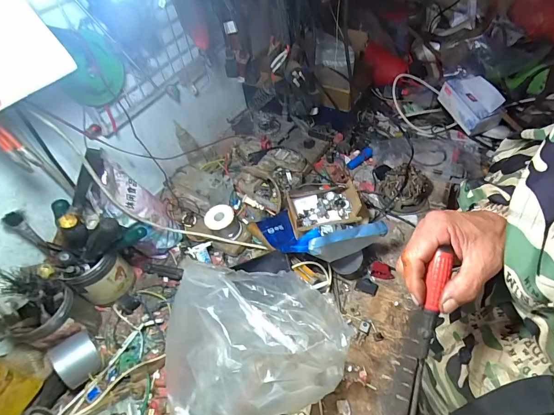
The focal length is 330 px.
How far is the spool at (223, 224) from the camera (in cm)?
58.9
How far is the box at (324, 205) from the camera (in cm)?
58.8
